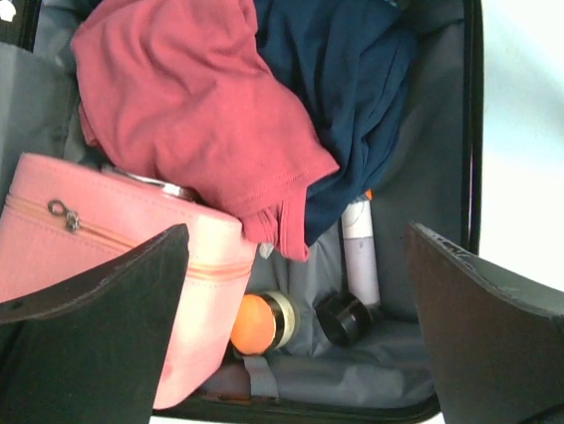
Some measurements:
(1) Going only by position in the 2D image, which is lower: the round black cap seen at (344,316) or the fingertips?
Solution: The round black cap seen at (344,316)
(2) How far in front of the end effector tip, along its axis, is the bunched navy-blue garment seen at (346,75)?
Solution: 17.6cm
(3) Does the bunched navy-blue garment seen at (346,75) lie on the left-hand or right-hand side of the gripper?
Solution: Right
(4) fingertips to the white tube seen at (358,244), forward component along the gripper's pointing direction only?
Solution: 12.0cm
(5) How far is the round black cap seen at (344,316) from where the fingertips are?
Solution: 24.3cm
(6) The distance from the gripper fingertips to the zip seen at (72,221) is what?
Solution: 20.9cm
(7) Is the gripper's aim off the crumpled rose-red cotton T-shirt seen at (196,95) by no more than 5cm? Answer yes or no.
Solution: No
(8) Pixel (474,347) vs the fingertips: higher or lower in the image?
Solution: Lower
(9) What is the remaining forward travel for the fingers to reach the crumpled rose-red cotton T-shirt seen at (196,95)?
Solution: 16.1cm
